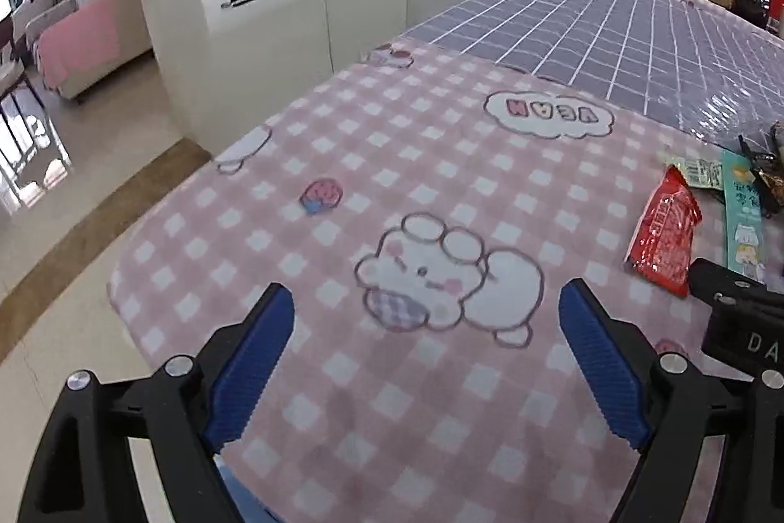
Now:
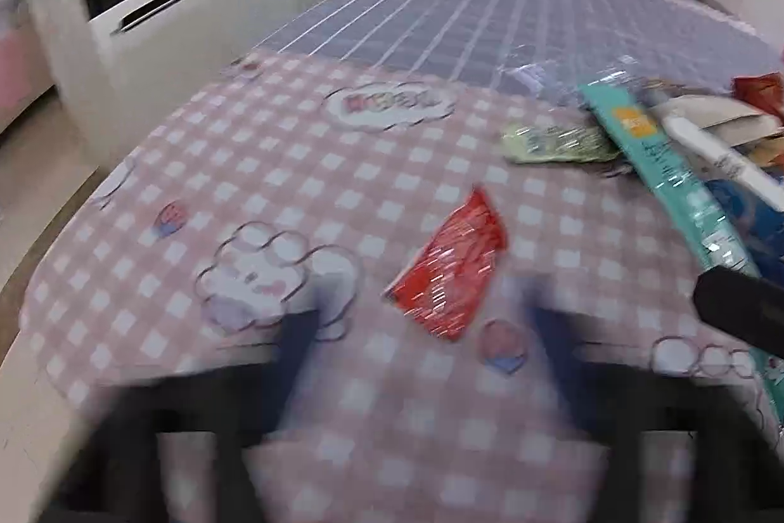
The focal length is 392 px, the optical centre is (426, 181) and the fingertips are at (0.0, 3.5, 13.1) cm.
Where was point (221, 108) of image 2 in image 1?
[372, 90]
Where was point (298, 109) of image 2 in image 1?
[459, 104]
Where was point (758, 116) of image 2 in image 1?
out of view
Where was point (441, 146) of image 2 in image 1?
[606, 163]
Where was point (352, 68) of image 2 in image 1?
[508, 73]
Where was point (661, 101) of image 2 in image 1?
out of view
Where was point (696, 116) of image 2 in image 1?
out of view
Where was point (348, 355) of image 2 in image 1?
[530, 363]
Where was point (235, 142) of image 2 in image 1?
[393, 126]
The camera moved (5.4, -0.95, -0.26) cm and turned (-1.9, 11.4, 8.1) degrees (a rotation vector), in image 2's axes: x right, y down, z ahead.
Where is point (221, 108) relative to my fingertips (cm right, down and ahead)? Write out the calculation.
Match in image 1: (372, 90)
Lens distortion: too large to triangulate
Depth: about 27.0 cm
Right of the camera: about -15.8 cm
Down from the camera: about -5.7 cm
From the fingertips = (right, down, depth) - fingertips = (-15.8, -5.7, 27.0) - (0.0, 3.5, 13.1) = (-15.8, -9.2, 13.9) cm
Between the fingers? no
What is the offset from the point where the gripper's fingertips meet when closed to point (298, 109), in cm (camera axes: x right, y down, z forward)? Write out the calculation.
Match in image 1: (459, 104)
Lens distortion: too large to triangulate
Depth: about 27.2 cm
Right of the camera: about -9.3 cm
Down from the camera: about -5.3 cm
From the fingertips = (right, down, depth) - fingertips = (-9.3, -5.3, 27.2) - (0.0, 3.5, 13.1) = (-9.3, -8.8, 14.1) cm
Between the fingers? no
